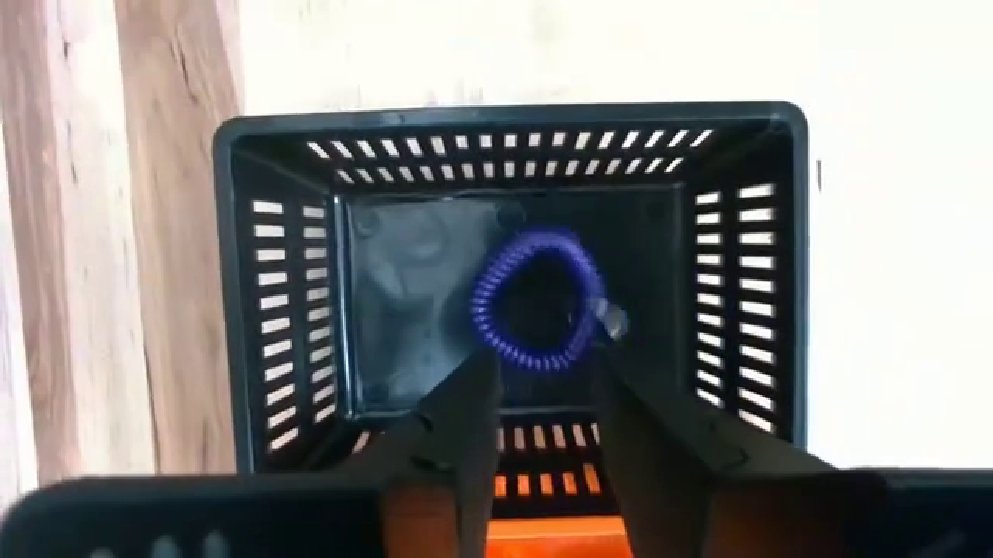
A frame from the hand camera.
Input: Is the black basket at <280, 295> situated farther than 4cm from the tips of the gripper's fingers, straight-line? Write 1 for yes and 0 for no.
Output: 1
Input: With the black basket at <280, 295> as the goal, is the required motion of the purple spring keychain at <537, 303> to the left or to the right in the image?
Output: left
